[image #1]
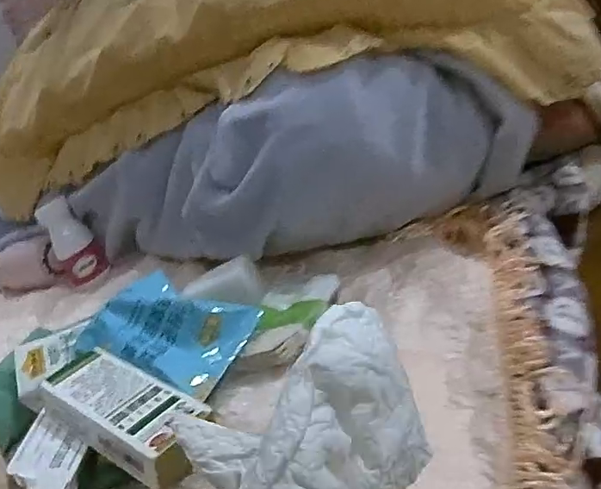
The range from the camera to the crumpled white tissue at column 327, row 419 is 111 millimetres.
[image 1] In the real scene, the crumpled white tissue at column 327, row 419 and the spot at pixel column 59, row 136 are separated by 546 millimetres, point to point.
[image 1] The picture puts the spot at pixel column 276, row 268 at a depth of 438 millimetres.
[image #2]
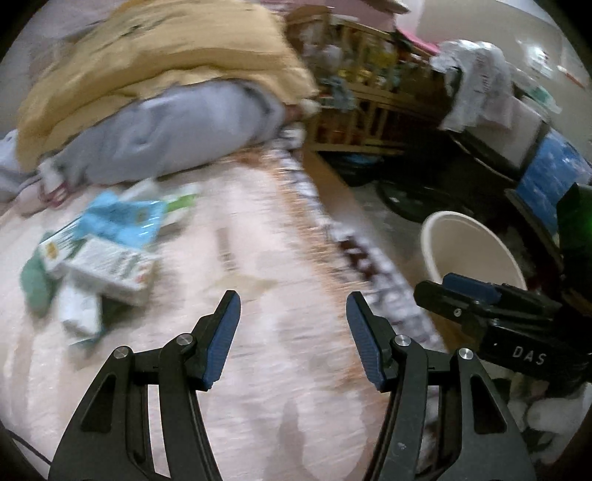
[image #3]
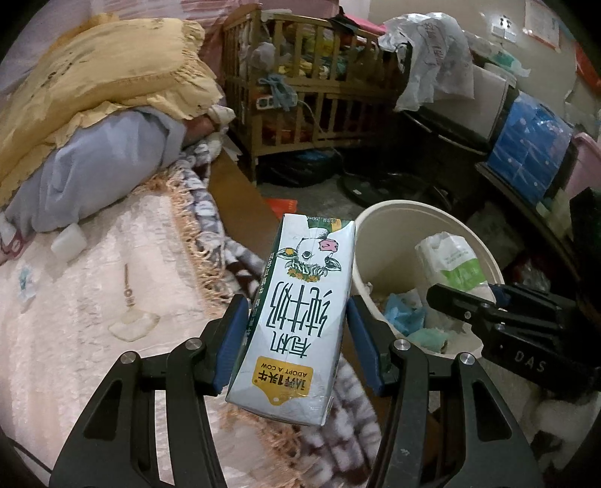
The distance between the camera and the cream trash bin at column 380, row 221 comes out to 344 millimetres.
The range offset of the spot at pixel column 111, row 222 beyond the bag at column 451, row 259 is 113 millimetres.
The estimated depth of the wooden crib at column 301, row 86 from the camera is 775 millimetres.
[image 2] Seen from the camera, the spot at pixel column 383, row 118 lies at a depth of 925 millimetres.
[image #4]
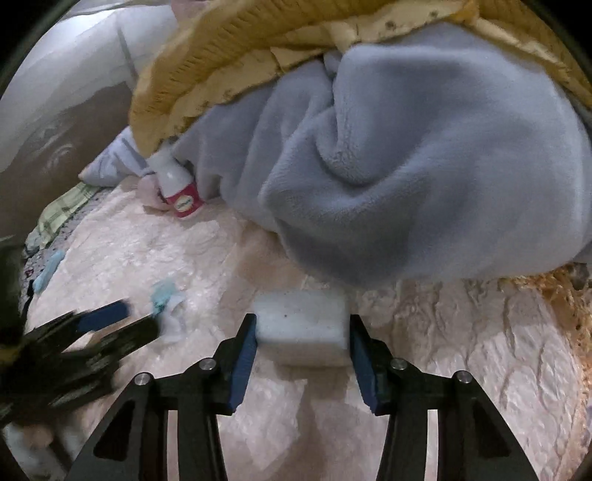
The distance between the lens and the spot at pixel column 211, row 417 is 55 millimetres.
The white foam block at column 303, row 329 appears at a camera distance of 102 millimetres.
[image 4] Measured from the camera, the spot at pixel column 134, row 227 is 330 millimetres away.
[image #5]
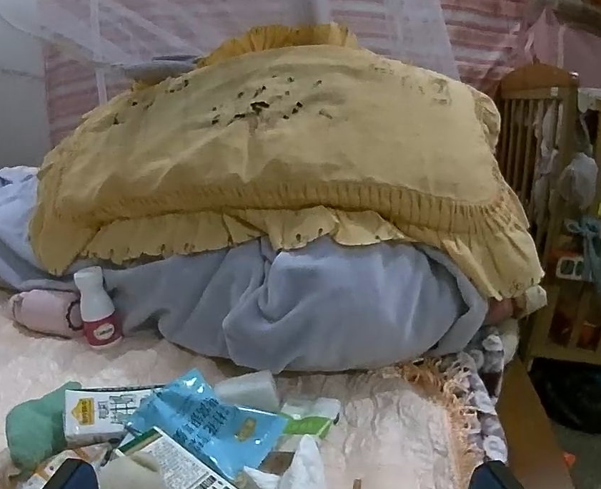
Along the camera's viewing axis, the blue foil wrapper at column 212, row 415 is 346 millimetres out.
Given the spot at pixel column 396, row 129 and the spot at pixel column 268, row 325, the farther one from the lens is the spot at pixel column 396, row 129.
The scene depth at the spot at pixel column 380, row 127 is 477 millimetres.
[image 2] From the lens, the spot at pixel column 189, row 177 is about 321 millimetres away.
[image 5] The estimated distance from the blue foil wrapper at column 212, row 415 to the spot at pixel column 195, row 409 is 16 millimetres.
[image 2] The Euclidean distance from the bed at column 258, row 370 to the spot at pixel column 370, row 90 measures 1053 millimetres.
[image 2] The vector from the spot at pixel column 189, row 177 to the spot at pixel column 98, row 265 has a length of 203 millimetres.
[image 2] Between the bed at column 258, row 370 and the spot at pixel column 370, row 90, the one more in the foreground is the bed at column 258, row 370.
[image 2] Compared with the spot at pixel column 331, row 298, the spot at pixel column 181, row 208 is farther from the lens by 49 millimetres.
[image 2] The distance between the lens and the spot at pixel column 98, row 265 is 162 millimetres.
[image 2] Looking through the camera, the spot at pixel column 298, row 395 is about 147 millimetres away.
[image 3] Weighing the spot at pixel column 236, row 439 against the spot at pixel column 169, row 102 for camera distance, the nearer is the spot at pixel column 236, row 439.
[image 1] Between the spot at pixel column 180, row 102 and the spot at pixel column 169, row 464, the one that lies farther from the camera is the spot at pixel column 180, row 102.
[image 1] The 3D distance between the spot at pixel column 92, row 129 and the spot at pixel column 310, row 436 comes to 507 millimetres.
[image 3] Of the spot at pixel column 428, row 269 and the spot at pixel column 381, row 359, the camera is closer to the spot at pixel column 381, row 359.
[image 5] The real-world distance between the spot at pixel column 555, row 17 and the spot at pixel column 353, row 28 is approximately 706 millimetres.
